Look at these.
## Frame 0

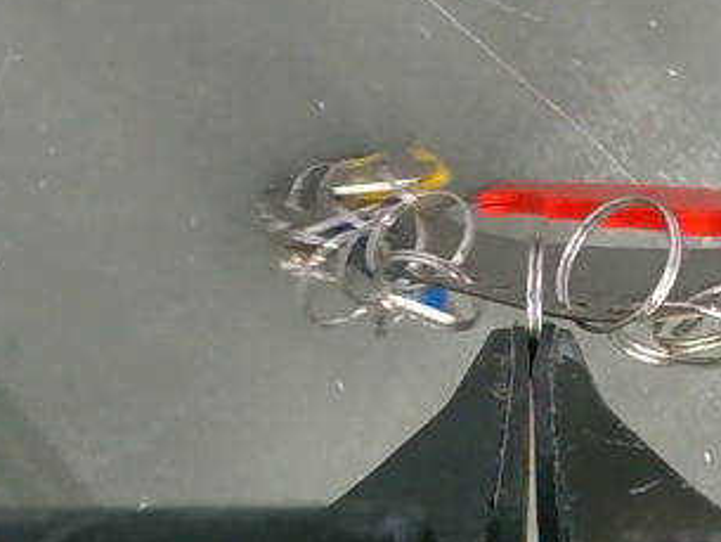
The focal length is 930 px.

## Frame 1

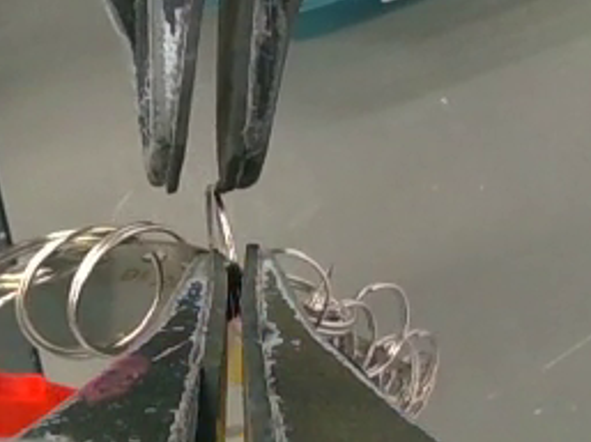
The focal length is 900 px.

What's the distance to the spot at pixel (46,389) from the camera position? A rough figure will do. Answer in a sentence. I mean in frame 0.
The spot at pixel (46,389) appears at a camera distance of 27 cm.
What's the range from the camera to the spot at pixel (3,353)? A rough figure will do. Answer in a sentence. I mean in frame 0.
The range from the camera to the spot at pixel (3,353) is 27 cm.
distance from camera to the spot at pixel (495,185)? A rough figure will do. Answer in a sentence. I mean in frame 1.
From where the picture was taken, the spot at pixel (495,185) is about 55 cm away.
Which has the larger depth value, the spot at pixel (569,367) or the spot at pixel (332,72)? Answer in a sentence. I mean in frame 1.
Out of the spot at pixel (569,367) and the spot at pixel (332,72), the one further from the camera is the spot at pixel (332,72).
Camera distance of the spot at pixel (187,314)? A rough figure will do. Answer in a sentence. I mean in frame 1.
In camera coordinates, the spot at pixel (187,314) has a depth of 12 cm.
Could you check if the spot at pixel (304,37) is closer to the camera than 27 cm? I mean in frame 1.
No
